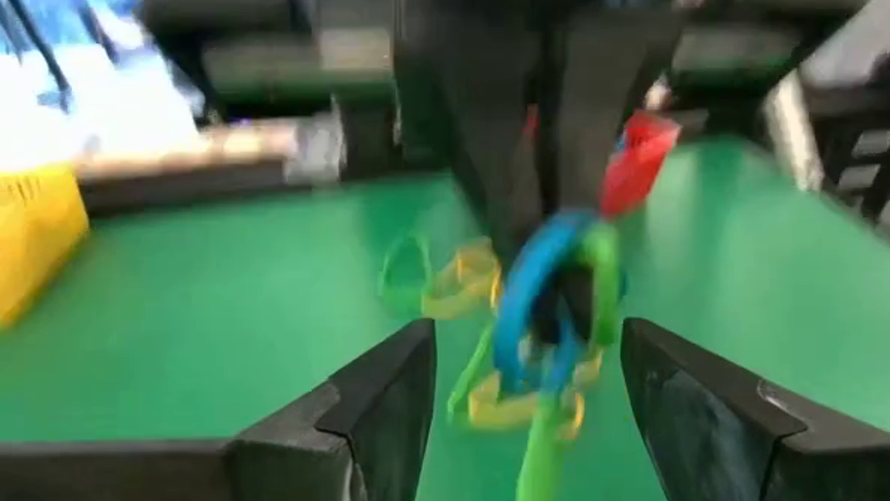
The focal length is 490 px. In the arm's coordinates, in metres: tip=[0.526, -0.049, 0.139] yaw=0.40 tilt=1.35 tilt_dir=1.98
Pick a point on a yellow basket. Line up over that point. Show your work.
Yellow basket: at (45, 224)
Going straight down, the gripper lands: below the picture
Error right in the picture ≈ -0.342 m
Error up in the picture ≈ 0.234 m
Picture right, in the arm's axes = (cos(yaw), sin(yaw)) = (cos(0.40), sin(0.40)) = (0.921, 0.389)
Picture up, in the arm's axes = (-sin(yaw), cos(yaw)) = (-0.389, 0.921)
Move = error right * picture right + error up * picture up = -0.342 * (0.921, 0.389) + 0.234 * (-0.389, 0.921) = (-0.406, 0.082) m
Target = tip + move = (0.526, -0.049) + (-0.406, 0.082) = (0.120, 0.033) m
Length of the move = sqrt((-0.406)^2 + 0.082^2) = 0.414 m
Lined up to begin with (within 0.02 m)? 0.414 >= 0.02, so no
